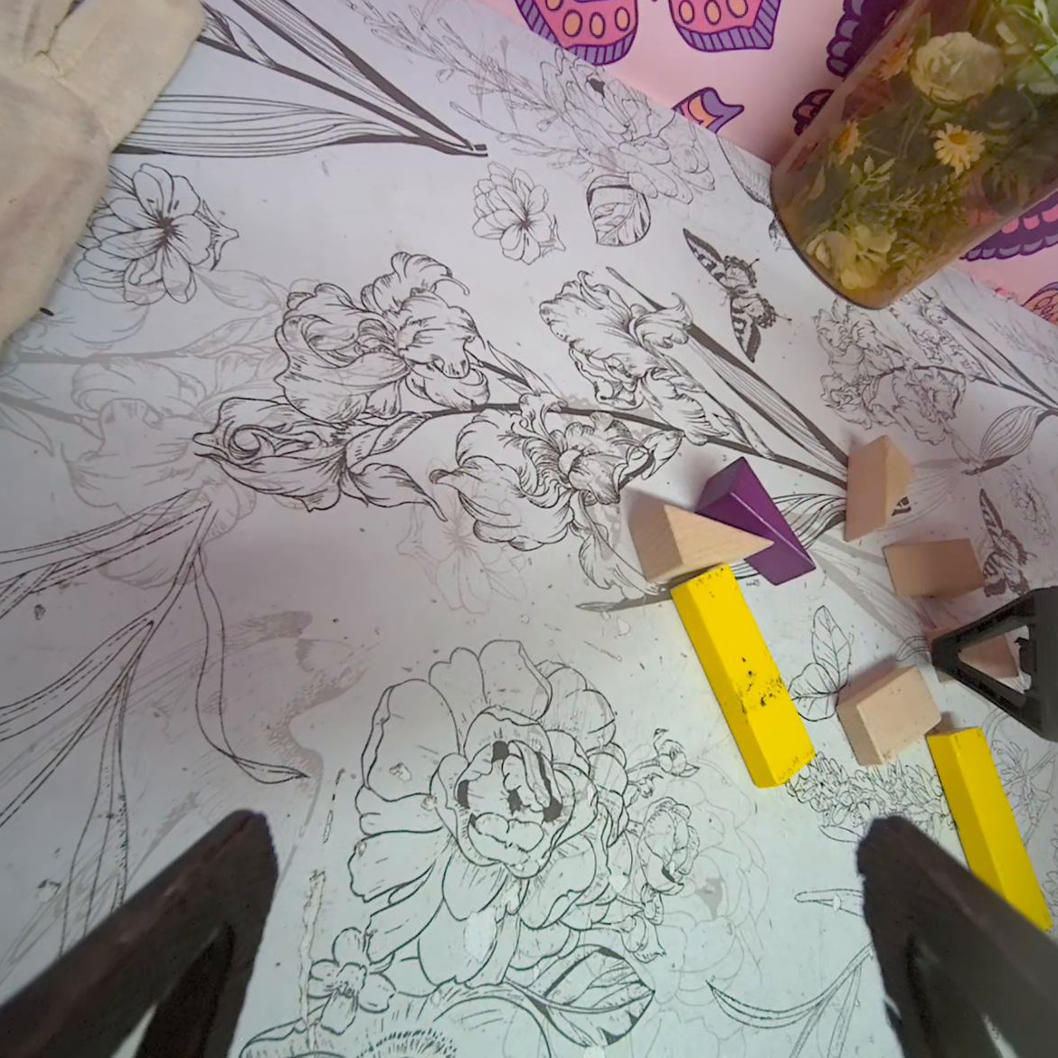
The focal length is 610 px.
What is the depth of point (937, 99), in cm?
38.4
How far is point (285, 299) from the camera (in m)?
0.26
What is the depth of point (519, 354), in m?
0.30
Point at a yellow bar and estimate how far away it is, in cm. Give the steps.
Pixel: (722, 630)
Opposite edges: (713, 691), (774, 664)
Size in the image = sqrt((774 - 713)^2 + (691 - 664)^2) = 67 px
Actual size: about 3.2 cm
Depth = focal length * actual size / size in the image = 610 * 3.2 / 67 = 29.1 cm
